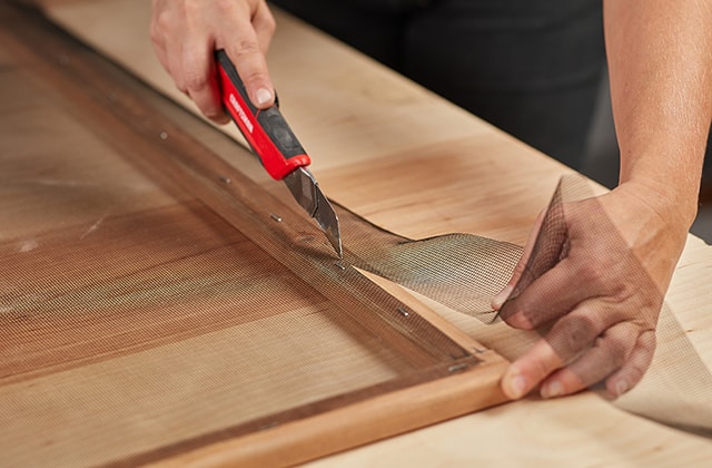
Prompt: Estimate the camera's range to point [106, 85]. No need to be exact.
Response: roughly 131 centimeters

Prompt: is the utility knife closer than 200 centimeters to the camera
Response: yes

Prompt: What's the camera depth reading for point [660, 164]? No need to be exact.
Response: roughly 102 centimeters

